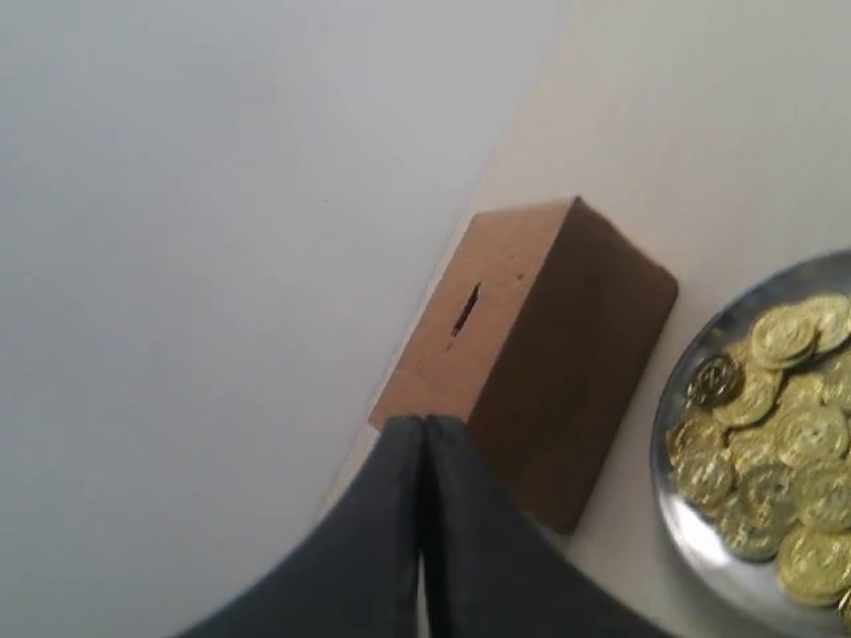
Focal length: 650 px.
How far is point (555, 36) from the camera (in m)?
0.925
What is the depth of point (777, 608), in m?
0.286
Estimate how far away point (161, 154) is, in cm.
67.5
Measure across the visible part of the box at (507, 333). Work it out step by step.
Actual span ≈ 16.3 cm
Edge pixels: (432, 294), (631, 397)
Span in pixels = √((631 - 432)² + (397 - 294)²) = 224 px
